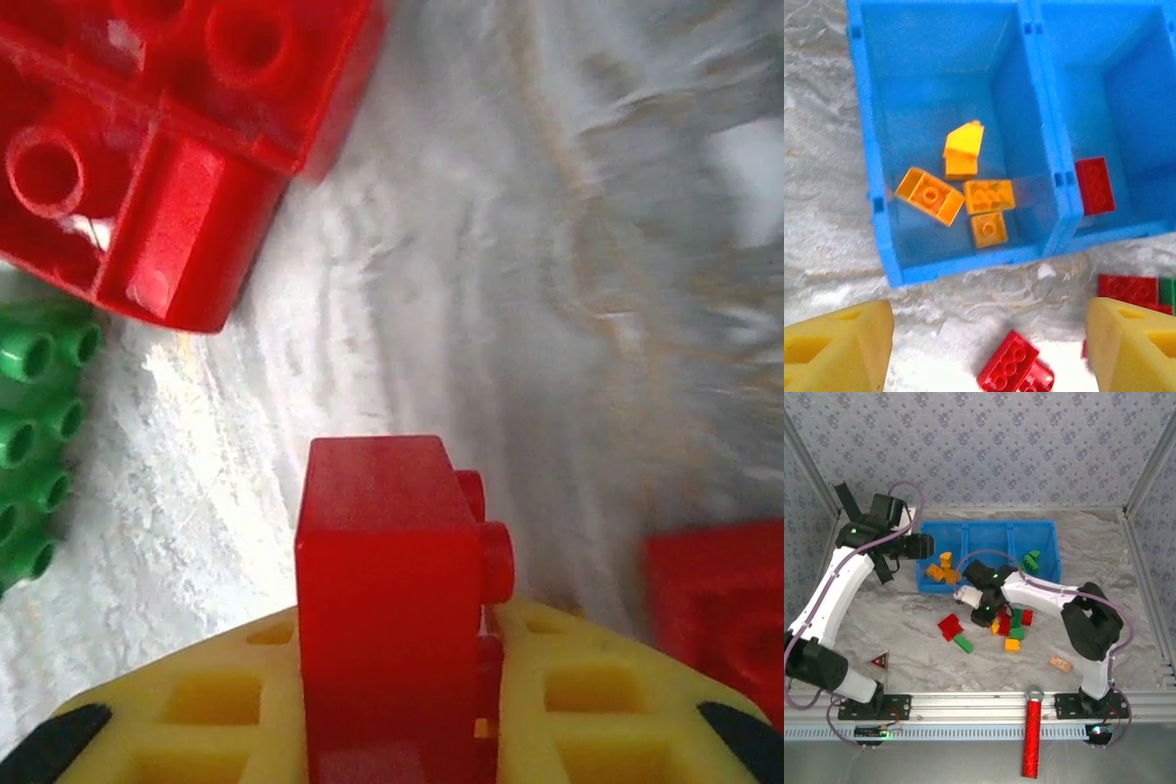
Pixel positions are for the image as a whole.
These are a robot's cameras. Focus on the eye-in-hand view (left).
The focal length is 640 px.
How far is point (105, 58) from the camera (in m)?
0.100
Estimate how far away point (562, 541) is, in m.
0.131
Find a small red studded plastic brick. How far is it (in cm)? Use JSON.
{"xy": [386, 588], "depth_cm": 6.8}
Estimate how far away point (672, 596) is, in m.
0.110
